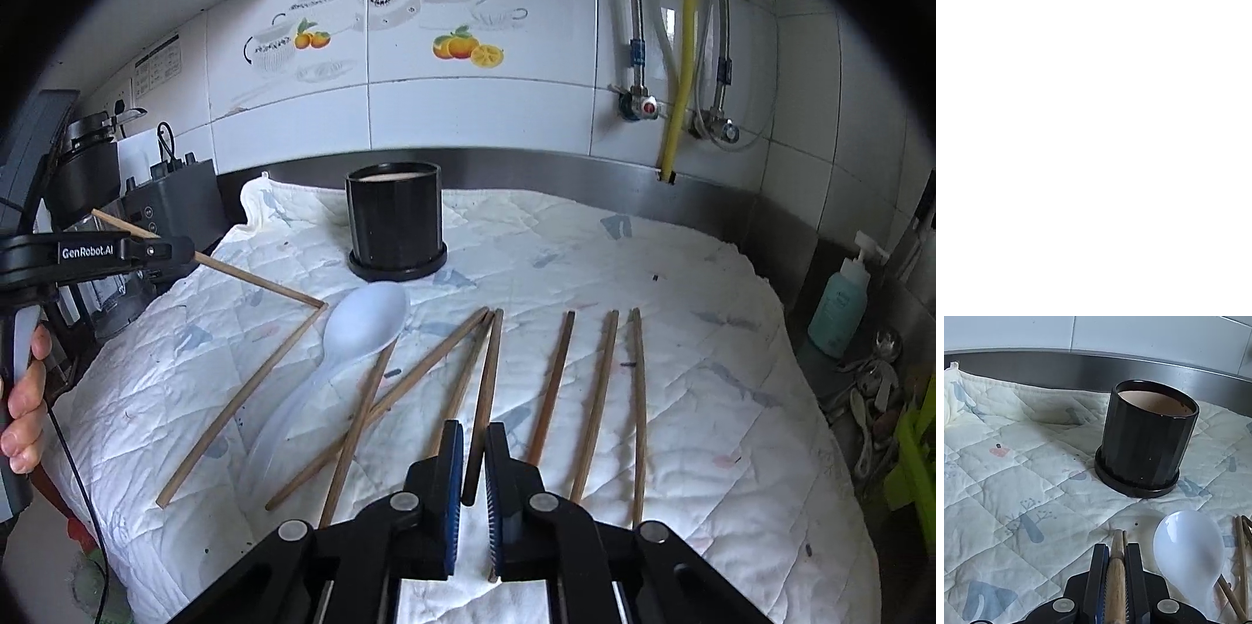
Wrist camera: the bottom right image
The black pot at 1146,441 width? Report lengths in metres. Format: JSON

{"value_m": 0.098}

